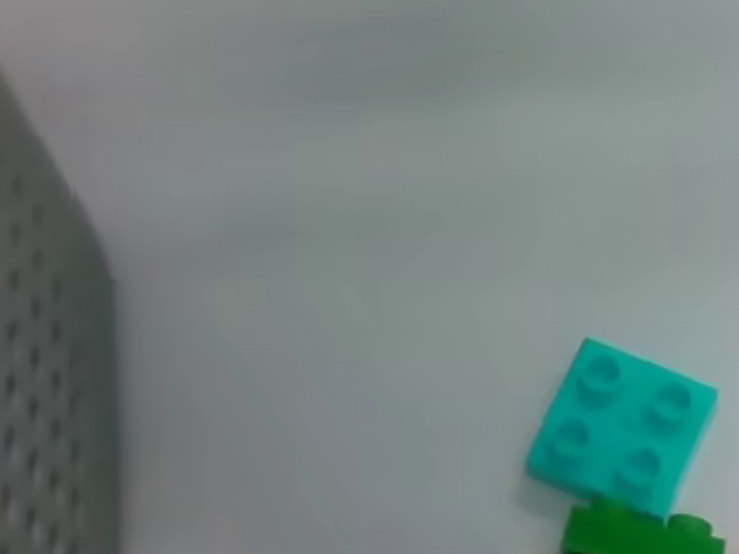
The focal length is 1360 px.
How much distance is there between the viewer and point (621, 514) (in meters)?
0.27

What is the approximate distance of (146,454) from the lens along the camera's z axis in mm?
300

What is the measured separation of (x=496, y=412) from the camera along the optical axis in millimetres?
293

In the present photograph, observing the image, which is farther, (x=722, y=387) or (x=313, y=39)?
(x=313, y=39)

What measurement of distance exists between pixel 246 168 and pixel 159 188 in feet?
0.07

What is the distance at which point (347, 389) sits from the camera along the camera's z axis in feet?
0.98

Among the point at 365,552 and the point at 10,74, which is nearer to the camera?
the point at 365,552

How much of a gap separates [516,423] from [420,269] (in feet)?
0.14

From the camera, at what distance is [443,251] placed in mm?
313

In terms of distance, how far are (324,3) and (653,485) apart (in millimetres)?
154

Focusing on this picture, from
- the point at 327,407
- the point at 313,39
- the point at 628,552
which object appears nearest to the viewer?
the point at 628,552

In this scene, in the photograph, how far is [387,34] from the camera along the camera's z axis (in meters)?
0.34

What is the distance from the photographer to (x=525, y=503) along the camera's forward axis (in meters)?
0.28

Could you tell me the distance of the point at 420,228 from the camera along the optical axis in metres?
0.32

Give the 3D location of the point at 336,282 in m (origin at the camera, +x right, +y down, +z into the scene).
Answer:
(-0.008, 0.001, 0.313)

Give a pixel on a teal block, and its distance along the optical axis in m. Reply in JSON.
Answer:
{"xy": [619, 423], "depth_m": 0.278}

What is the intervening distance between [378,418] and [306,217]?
54 mm

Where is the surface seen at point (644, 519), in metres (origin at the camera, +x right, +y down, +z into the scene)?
(0.055, 0.048, 0.268)
